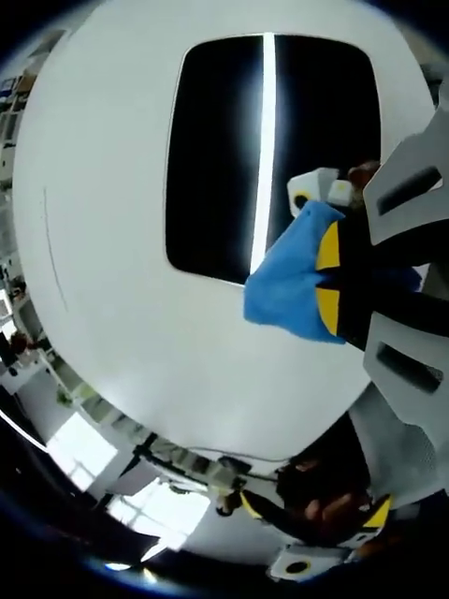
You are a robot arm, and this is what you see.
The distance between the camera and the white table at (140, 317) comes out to 0.236 meters.
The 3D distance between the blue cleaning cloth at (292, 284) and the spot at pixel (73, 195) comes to 0.314 meters.
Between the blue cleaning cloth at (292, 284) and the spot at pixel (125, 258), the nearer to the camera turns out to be the blue cleaning cloth at (292, 284).
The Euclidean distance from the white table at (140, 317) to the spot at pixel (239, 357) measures 0.136 meters.
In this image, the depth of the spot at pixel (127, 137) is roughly 0.138 meters.
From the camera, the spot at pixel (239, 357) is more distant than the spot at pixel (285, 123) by 0.106 meters.
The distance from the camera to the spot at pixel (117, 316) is 0.261 meters.
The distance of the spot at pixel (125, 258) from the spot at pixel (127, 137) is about 0.139 meters.
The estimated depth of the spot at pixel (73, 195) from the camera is 0.200 meters.
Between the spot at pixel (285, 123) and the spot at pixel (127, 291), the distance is 0.240 meters.
